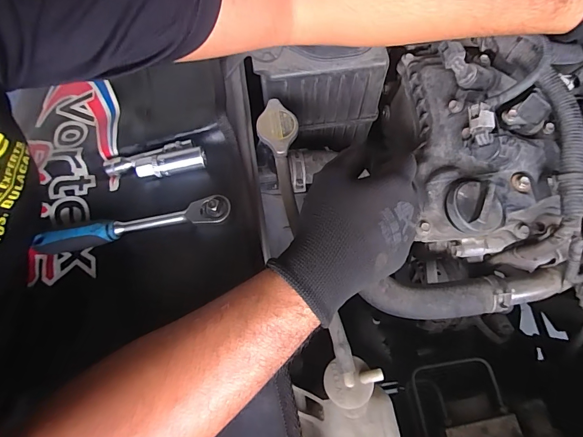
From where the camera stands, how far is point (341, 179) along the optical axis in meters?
0.279

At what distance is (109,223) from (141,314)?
3.61 inches

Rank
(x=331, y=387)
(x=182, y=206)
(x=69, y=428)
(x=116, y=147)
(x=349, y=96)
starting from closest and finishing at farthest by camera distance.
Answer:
(x=69, y=428) < (x=331, y=387) < (x=182, y=206) < (x=116, y=147) < (x=349, y=96)

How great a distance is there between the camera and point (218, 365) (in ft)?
0.763

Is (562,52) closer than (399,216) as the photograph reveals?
No

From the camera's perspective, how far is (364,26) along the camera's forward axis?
10.74 inches

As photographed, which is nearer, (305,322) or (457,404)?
(305,322)

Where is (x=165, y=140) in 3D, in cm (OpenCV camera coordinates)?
(-12.9, -8.0, 37.9)

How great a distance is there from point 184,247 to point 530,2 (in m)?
0.337

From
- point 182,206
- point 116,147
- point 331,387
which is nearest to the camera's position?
point 331,387

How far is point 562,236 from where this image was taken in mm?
364

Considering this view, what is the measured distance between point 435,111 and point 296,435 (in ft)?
1.161

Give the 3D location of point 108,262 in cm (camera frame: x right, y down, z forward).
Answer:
(-17.4, 4.2, 35.2)

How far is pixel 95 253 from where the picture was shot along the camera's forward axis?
0.357m

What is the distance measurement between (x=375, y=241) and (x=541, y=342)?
59.4 centimetres

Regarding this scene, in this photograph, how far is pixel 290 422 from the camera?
10.43 inches

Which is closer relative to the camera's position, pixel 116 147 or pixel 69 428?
pixel 69 428

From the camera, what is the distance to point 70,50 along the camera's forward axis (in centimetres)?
21.7

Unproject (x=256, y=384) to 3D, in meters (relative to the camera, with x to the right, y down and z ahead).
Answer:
(-0.023, 0.110, 0.244)

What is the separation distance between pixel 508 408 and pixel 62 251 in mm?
526

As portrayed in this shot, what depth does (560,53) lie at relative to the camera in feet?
1.281

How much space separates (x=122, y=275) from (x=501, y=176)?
0.390m

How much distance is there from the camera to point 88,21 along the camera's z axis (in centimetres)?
20.4
